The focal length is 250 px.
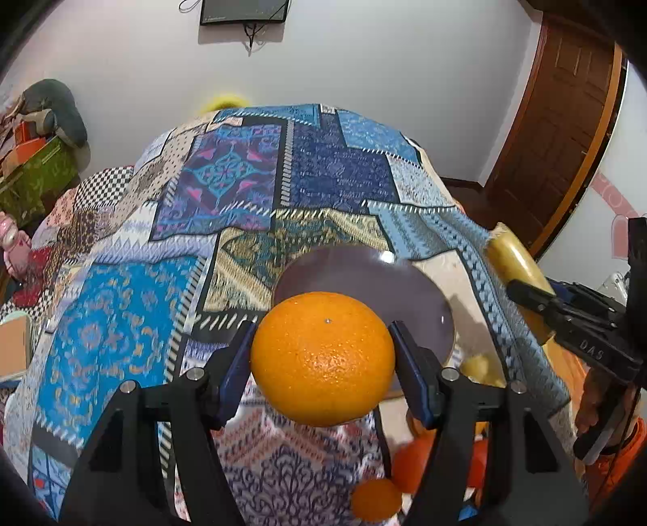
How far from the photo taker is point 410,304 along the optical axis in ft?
0.868

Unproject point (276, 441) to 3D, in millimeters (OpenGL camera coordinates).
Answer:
(-36, -135, -149)

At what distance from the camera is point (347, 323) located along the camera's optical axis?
9.4 cm

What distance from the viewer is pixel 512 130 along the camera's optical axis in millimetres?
1415

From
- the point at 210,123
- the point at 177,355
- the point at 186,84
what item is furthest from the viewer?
the point at 186,84

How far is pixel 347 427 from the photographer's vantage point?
0.163 meters

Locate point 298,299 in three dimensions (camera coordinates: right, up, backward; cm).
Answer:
(-1.1, -1.6, -10.4)

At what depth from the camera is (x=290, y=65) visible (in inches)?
37.54

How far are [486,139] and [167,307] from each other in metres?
2.330

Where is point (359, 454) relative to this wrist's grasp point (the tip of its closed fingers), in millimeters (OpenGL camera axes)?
(27, -113, -16)

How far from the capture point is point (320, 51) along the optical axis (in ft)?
3.043

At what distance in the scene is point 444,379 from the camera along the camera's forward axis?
66mm

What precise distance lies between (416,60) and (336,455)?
1.687 metres

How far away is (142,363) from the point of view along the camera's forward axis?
172 millimetres

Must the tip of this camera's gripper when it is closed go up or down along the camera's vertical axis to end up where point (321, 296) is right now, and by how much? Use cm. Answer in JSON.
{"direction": "up", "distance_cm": 2.0}

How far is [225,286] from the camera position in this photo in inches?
10.02

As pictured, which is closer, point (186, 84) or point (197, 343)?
point (197, 343)

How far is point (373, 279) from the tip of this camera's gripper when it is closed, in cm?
16.6

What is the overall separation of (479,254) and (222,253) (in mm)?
344

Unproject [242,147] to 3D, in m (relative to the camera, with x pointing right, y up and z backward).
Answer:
(-0.157, 0.214, -0.418)

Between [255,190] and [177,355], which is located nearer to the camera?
[177,355]

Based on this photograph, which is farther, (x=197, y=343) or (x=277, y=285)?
(x=277, y=285)

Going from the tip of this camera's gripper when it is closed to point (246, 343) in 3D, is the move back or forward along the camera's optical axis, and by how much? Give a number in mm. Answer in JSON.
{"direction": "back", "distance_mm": 37}

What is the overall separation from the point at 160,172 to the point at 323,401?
517 mm

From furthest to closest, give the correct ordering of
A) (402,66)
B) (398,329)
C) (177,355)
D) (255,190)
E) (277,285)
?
(402,66)
(255,190)
(277,285)
(177,355)
(398,329)

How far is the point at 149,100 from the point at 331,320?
1415mm

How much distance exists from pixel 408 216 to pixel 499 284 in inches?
7.59
